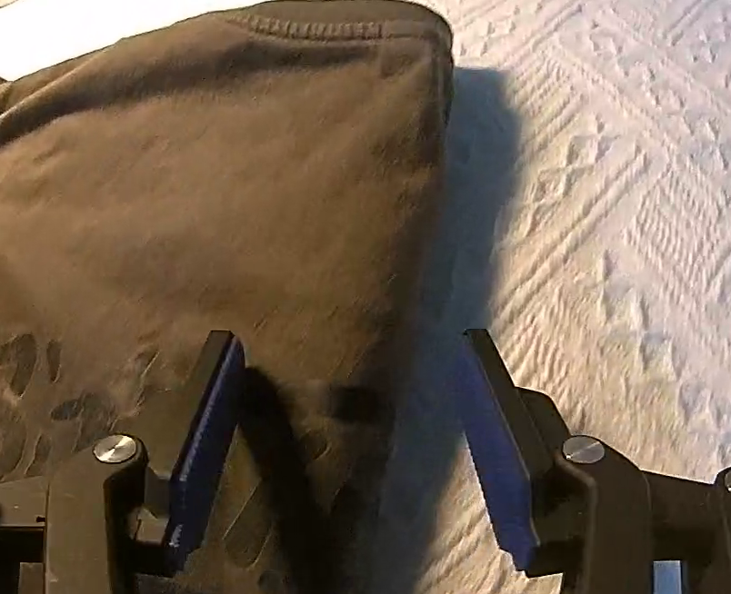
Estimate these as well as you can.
Question: Quick check: how far is the white textured cloth at (719, 194) from the dark olive garment at (174, 240)?
A) 3.0 in B) 30.2 in C) 14.0 in D) 6.5 in
Answer: D

Question: Could you estimate how far the point at (434, 492) is from the camera?
A) 5.0 in B) 2.2 in C) 7.7 in D) 3.3 in
Answer: A

Question: I want to know how far the point at (503, 329) is from the camera.
A) 9.1 in B) 3.5 in C) 14.7 in D) 5.7 in
Answer: D

Question: If I'm looking through this camera, how far away is the dark olive garment at (174, 240)?
A) 26.1 in B) 12.6 in C) 6.1 in
Answer: C

Question: Which is at a greater distance from the camera, the point at (551, 447) or the white textured cloth at (719, 194)?
A) the white textured cloth at (719, 194) B) the point at (551, 447)
Answer: A

Question: What's the front-to-back distance from the point at (345, 514) to the point at (595, 59), relative to the camera?
A) 2.6 in B) 3.8 in
Answer: A

Question: Depth of the point at (375, 212) from the viewer?
A) 11.2 in B) 5.7 in
Answer: B

Question: If you stretched a string from the point at (345, 514) straight to the point at (434, 492), how long would it be?
A) 1.8 in B) 0.9 in
Answer: B

